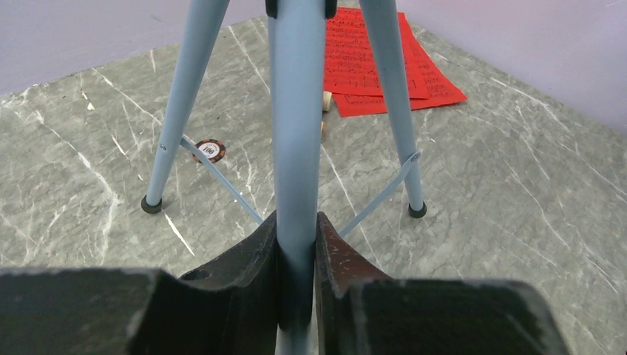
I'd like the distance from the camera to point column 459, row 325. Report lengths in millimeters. 31
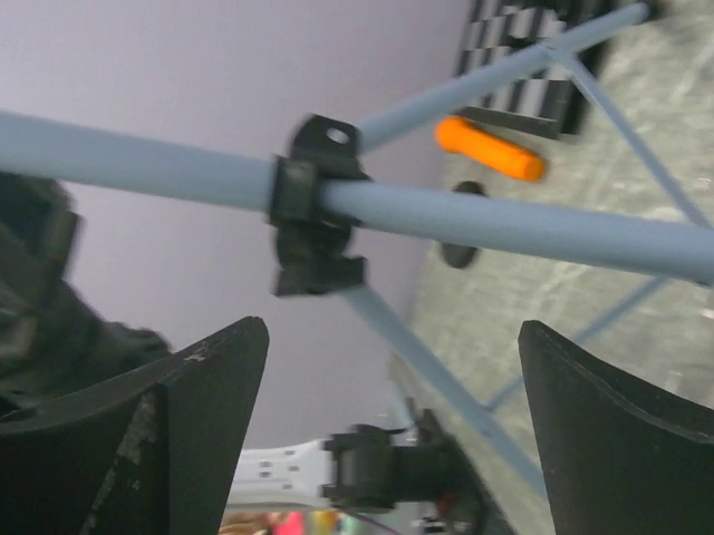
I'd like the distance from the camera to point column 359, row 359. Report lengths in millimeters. 841
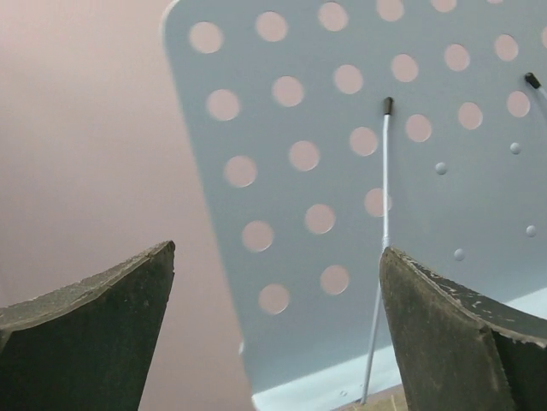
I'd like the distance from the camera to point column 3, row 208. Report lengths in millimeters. 630
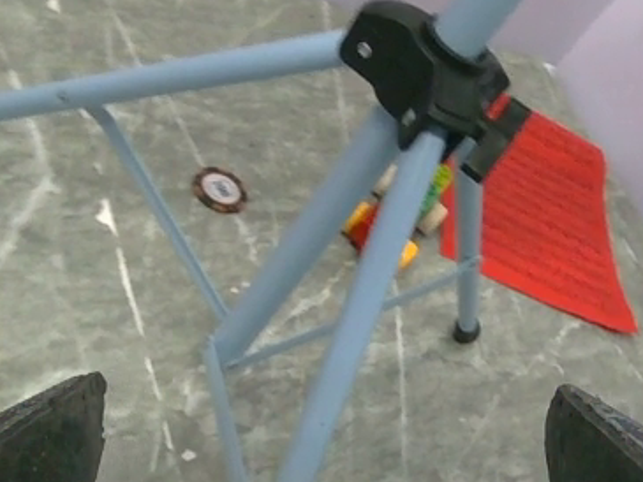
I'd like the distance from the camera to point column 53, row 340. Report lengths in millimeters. 410
